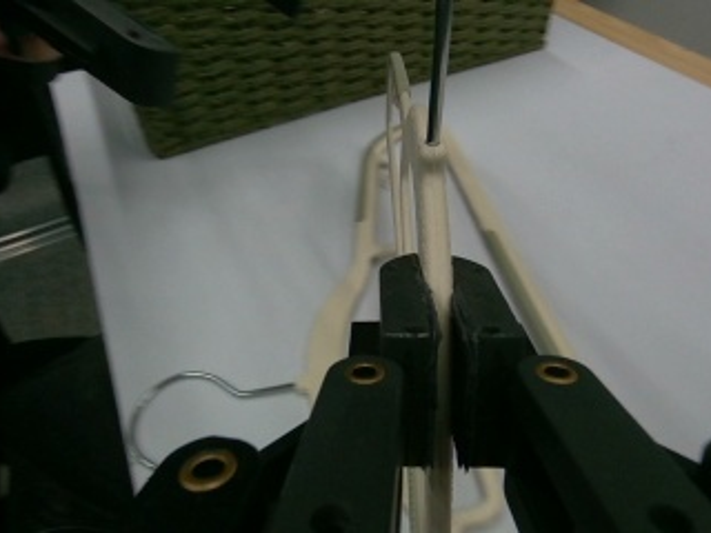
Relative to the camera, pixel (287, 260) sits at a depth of 29 centimeters.
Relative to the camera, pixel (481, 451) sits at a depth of 8 centimeters.
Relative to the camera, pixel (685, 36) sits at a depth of 129 centimeters.
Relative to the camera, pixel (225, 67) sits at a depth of 34 centimeters.
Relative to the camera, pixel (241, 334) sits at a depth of 26 centimeters.
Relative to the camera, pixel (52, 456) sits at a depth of 32 centimeters.
